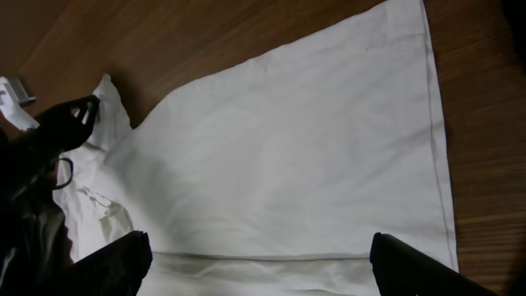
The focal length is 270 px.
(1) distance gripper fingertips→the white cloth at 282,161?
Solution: 21.9 centimeters
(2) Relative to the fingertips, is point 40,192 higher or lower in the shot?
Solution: higher
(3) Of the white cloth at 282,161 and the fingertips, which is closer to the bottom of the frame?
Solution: the fingertips
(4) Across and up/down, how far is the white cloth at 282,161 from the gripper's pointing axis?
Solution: right: 2.4 centimeters, then down: 7.4 centimeters
